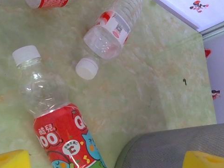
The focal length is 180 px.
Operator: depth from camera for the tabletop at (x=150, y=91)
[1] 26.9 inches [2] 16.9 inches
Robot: [2] 16.9 inches
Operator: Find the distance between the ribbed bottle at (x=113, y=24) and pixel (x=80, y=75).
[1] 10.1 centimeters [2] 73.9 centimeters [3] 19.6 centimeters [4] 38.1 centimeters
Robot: [1] 10.1 centimeters
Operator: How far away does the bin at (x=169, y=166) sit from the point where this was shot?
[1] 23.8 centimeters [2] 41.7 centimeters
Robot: [1] 23.8 centimeters
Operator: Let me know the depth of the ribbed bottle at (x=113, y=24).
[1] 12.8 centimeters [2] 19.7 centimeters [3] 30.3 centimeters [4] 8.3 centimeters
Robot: [3] 30.3 centimeters
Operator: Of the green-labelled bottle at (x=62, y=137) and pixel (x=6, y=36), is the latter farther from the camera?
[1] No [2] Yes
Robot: [2] Yes
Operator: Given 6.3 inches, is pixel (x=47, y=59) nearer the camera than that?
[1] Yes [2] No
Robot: [2] No
